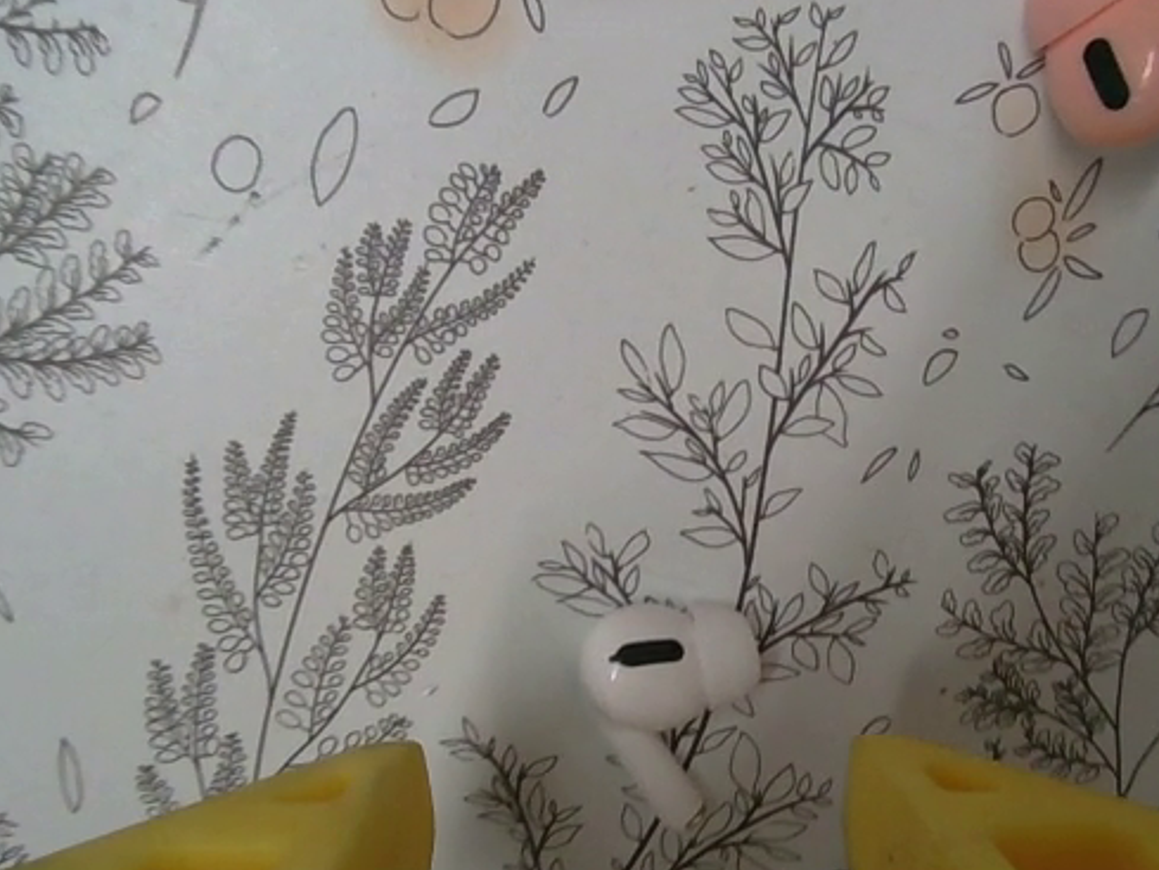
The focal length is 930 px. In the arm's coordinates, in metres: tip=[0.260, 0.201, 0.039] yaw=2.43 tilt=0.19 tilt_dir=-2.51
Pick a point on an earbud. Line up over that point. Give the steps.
Earbud: at (655, 667)
Where the gripper would land: (627, 662)
Offset right in the image ≈ 0.003 m
Offset up in the image ≈ -0.001 m
Image right, in the arm's axes = (cos(yaw), sin(yaw)) = (cos(2.43), sin(2.43)) = (-0.757, 0.653)
Image up, in the arm's axes = (-sin(yaw), cos(yaw)) = (-0.653, -0.757)
Move = offset right × image right + offset up × image up = 0.003 × (-0.757, 0.653) + (-0.001) × (-0.653, -0.757) = (-0.002, 0.003) m
Goal = tip + move = (0.260, 0.201) + (-0.002, 0.003) = (0.258, 0.204) m
Distance to move = √((-0.002)² + 0.003²) = 0.004 m
Already lined up (within 0.02 m)? 0.004 < 0.02, so yes
